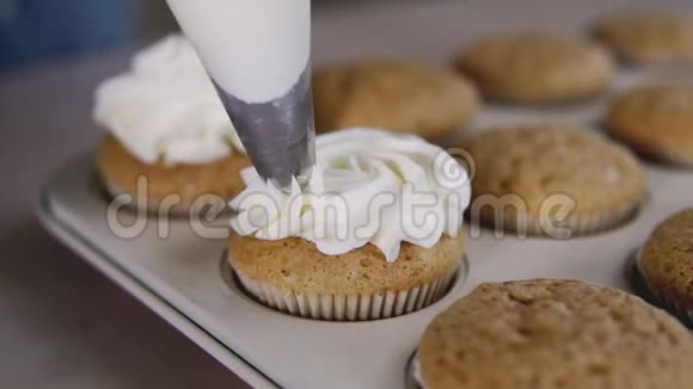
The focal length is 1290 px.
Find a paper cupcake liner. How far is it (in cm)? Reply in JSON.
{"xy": [349, 302], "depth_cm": 38.7}
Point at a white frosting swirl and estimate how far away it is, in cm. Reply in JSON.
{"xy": [361, 195], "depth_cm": 38.9}
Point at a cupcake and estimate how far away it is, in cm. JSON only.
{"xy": [353, 230], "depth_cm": 38.5}
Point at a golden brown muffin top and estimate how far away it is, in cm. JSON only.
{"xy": [342, 269], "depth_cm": 38.5}
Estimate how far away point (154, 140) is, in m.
0.453
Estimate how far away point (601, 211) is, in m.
0.444
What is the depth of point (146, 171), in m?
0.458
